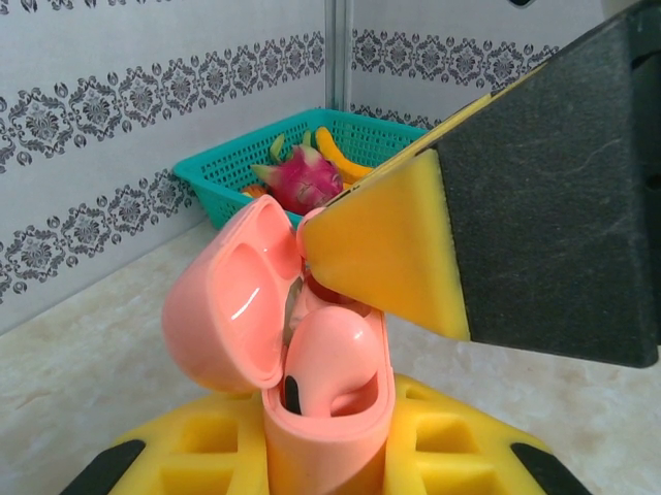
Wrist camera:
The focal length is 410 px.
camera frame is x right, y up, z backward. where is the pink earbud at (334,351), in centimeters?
[0.2, -1.5, -6.1]
